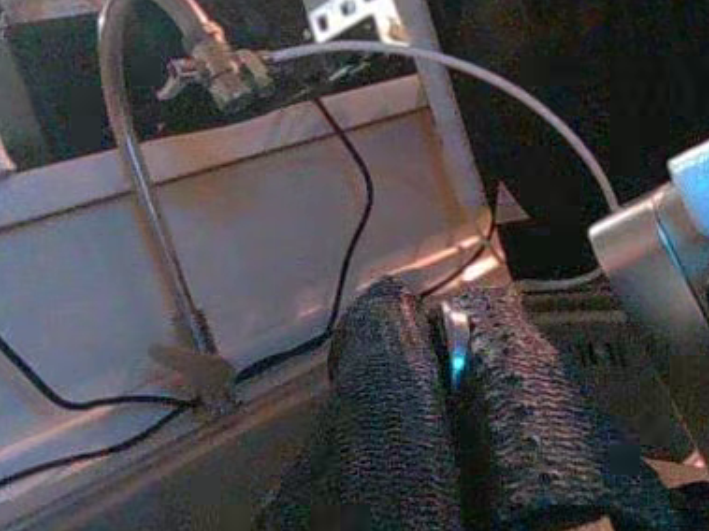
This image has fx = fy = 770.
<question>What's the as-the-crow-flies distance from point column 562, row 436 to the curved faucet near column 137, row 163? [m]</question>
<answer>0.573m</answer>
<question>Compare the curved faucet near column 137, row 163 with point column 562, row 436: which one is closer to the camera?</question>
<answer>point column 562, row 436</answer>
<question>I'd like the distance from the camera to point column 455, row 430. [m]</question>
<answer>0.073m</answer>
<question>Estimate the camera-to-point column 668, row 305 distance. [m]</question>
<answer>0.099m</answer>
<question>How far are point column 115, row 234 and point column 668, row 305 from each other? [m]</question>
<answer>0.586m</answer>
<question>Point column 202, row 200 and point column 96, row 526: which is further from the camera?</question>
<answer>point column 202, row 200</answer>
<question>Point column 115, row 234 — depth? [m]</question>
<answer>0.633m</answer>
